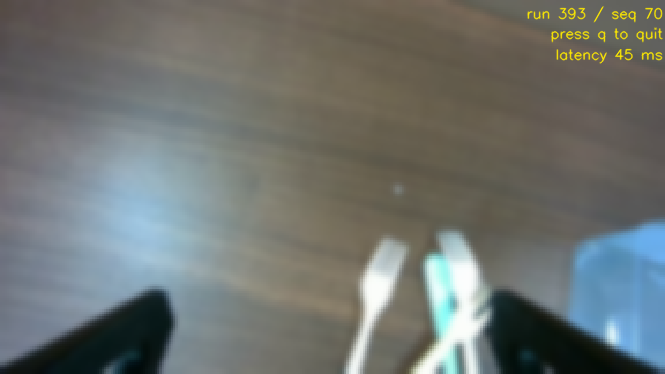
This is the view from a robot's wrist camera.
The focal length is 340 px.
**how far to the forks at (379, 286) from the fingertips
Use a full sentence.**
From the end effector fingertips to the forks at (379, 286) it is 20.1 centimetres.

